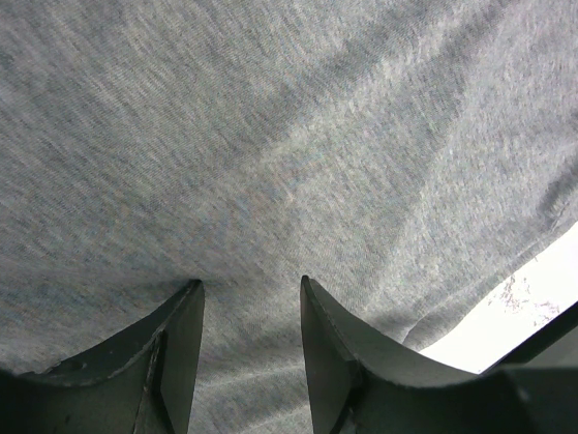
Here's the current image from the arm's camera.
> Which way should I jog the tool to line it up with the grey t-shirt at pixel (124, 144), left or right?
left
